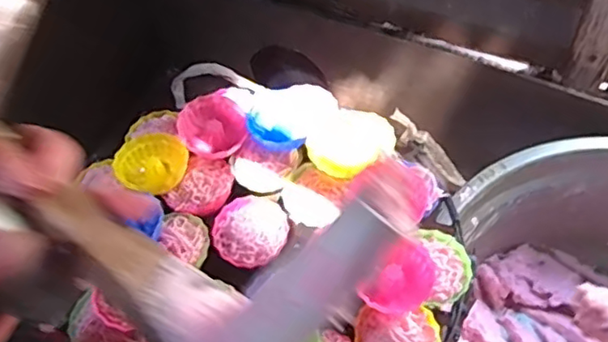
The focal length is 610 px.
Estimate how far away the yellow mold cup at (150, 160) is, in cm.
52.7
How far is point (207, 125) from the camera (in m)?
0.535
